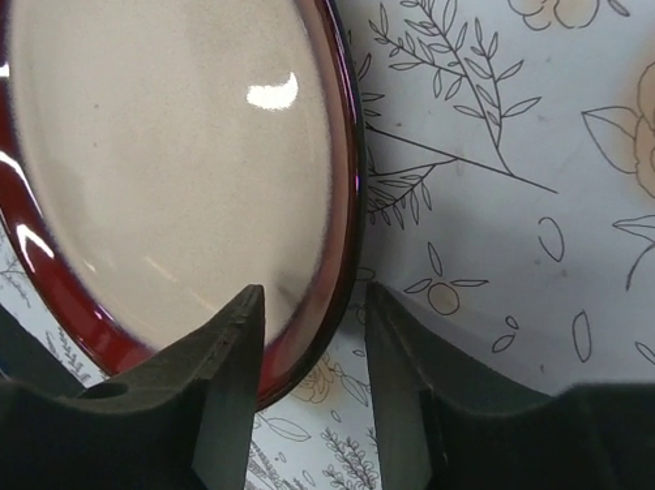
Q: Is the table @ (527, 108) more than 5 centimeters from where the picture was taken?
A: yes
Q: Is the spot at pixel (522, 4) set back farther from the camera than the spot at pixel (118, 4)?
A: no
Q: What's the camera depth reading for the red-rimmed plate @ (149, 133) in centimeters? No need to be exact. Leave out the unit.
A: 18
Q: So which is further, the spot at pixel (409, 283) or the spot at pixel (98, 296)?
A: spot at pixel (98, 296)
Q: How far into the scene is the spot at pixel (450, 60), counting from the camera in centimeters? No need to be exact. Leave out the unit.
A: 12
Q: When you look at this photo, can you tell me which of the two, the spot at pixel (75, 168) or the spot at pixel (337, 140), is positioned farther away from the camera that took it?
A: spot at pixel (75, 168)
